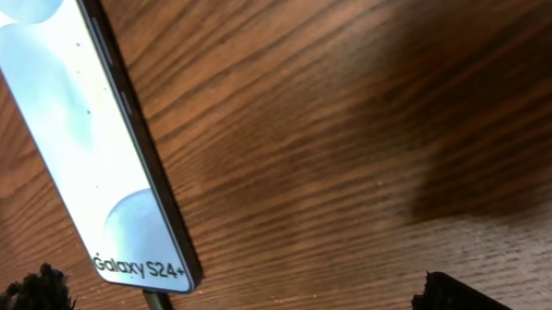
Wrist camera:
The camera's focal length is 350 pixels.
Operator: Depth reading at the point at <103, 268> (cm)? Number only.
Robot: 19.3
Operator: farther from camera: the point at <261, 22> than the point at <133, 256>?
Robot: No.
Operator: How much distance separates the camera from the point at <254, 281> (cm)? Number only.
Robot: 15.9
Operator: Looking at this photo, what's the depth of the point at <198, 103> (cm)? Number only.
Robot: 13.6
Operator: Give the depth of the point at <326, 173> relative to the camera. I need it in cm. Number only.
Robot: 12.6
